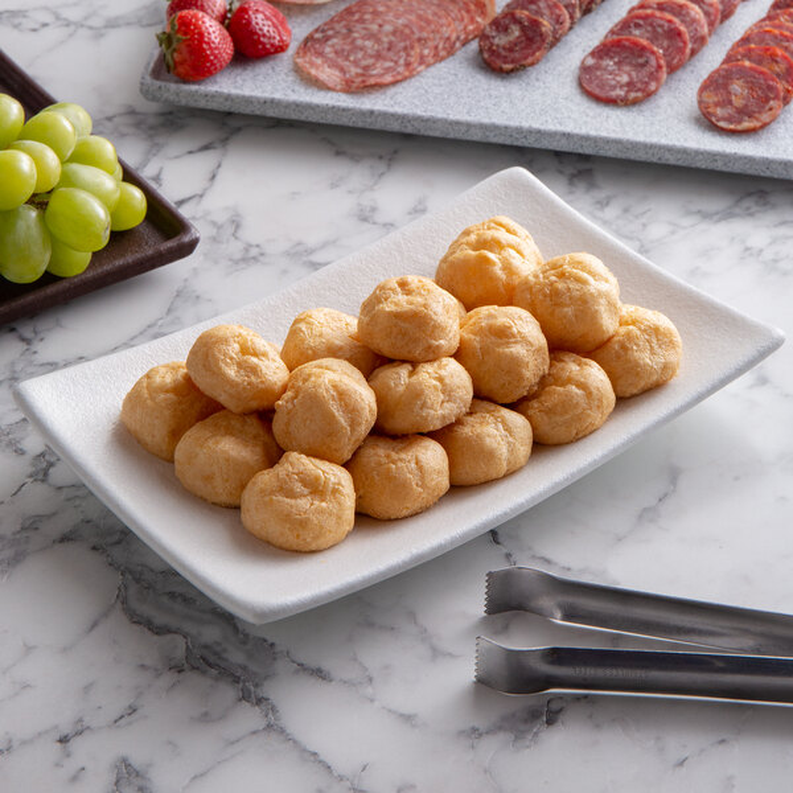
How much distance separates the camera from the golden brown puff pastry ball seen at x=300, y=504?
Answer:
Roughly 573 millimetres from the viewpoint.
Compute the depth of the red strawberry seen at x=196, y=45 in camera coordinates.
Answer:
Roughly 804 millimetres from the viewpoint.
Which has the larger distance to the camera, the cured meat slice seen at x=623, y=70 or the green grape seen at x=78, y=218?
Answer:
The cured meat slice is the more distant one.
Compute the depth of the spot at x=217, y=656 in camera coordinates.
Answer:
Estimated at 579 millimetres.
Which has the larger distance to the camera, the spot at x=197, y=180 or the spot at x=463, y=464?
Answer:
I think the spot at x=197, y=180.
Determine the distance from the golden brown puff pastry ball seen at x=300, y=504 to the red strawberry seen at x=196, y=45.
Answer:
About 312 millimetres apart.
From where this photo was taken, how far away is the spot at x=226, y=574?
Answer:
Estimated at 562 millimetres.
